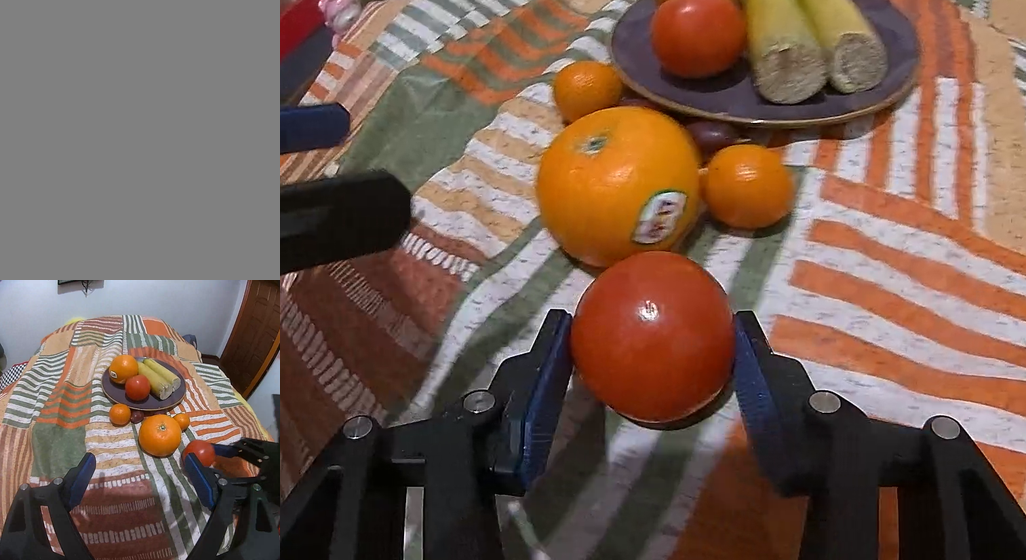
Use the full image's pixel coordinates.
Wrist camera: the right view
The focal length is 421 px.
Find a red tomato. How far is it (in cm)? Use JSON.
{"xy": [653, 335], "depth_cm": 9.5}
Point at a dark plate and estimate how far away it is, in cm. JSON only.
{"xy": [891, 43], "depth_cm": 19.7}
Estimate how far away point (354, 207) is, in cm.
7.0
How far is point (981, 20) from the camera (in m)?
0.256
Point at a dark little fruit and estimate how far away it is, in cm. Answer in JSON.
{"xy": [708, 135], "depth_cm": 17.7}
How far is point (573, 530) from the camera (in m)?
0.095
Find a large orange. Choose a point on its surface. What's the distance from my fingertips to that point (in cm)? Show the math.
Where the fingertips would meet: pixel (651, 337), depth ~ 12.9 cm
Large orange: pixel (617, 186), depth ~ 13.0 cm
Ahead = object depth - fingertip depth = 13.0 - 12.9 = 0.1 cm
Right of the fingertips ~ -1.0 cm
Down from the fingertips ~ -4.7 cm
Straight-line distance = sqrt(ahead**2 + right**2 + down**2) = sqrt(0.1**2 + (-1.0)**2 + (-4.7)**2) = 4.8 cm
